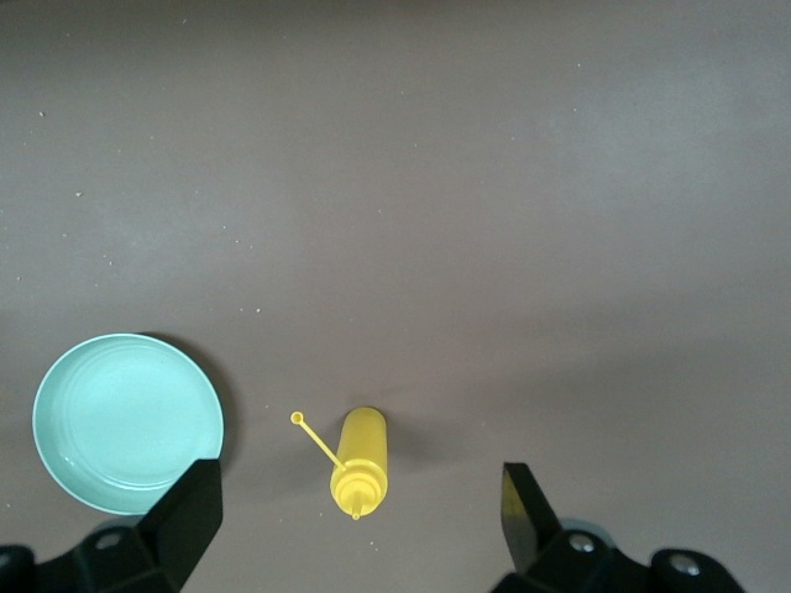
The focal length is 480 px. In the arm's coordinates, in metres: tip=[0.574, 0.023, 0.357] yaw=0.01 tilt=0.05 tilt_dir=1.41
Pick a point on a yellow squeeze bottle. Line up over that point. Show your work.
Yellow squeeze bottle: pixel (359, 482)
Spot straight below the gripper: (383, 332)
Error right in the image ≈ -0.019 m
Error up in the image ≈ -0.103 m
Image right, in the arm's axes = (cos(yaw), sin(yaw)) = (cos(0.01), sin(0.01)) = (1.000, 0.010)
Image up, in the arm's axes = (-sin(yaw), cos(yaw)) = (-0.010, 1.000)
Move = error right · image right + error up · image up = -0.019 · (1.000, 0.010) + (-0.103) · (-0.010, 1.000) = (-0.018, -0.103) m
New position = tip + move = (0.574, 0.023) + (-0.018, -0.103) = (0.556, -0.080) m
Distance to move = √((-0.018)² + (-0.103)²) = 0.105 m
Lined up before the move (within 0.02 m)? 0.105 ≥ 0.02, so no
